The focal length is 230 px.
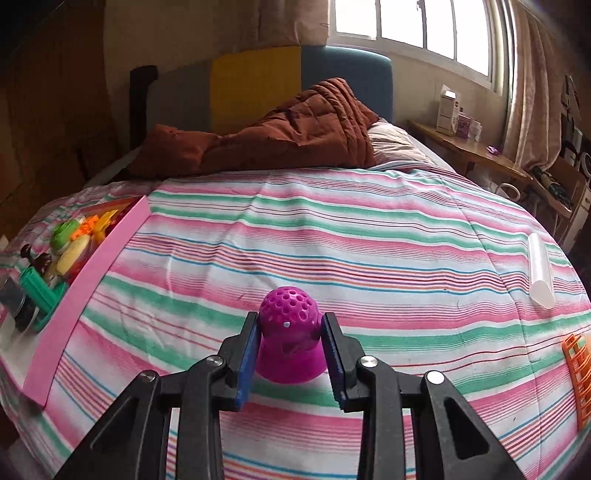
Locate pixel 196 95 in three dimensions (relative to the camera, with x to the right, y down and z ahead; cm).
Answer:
(-40.2, -69.8, 72.9)

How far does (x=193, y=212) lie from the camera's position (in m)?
0.286

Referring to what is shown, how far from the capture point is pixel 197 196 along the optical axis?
1.043 feet

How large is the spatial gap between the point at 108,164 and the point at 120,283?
1460 millimetres

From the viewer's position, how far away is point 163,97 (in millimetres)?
737

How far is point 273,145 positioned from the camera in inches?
13.89

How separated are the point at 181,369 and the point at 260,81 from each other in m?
0.952

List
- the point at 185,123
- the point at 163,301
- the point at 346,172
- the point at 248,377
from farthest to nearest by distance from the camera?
1. the point at 185,123
2. the point at 346,172
3. the point at 163,301
4. the point at 248,377

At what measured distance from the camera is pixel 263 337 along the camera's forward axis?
118 millimetres

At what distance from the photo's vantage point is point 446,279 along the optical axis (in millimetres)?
191

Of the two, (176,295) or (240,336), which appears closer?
(240,336)

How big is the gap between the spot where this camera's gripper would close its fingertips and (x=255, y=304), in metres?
0.058

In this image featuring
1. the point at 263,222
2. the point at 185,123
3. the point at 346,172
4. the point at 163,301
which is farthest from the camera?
the point at 185,123

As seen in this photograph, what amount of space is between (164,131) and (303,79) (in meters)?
0.629

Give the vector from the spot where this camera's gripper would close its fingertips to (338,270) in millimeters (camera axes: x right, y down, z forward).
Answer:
(43, -25, 79)

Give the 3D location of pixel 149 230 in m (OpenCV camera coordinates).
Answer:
(-0.186, -0.037, 0.257)

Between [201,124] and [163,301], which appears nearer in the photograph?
[163,301]

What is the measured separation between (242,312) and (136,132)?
49.15 inches

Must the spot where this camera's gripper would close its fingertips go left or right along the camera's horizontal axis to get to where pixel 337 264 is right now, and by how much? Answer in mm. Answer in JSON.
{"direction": "right", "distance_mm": 44}

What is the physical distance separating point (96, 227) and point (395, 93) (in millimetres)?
1312

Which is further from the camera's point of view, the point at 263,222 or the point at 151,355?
the point at 263,222

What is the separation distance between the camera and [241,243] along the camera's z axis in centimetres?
23.7

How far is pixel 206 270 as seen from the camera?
206 mm

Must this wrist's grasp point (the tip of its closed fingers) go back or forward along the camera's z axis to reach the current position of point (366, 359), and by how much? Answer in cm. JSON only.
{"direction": "back", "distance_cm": 5.0}

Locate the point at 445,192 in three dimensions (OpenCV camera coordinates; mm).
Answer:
(280, -117, 327)

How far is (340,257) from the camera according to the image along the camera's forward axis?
8.63 inches

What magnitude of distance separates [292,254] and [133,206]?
238 mm
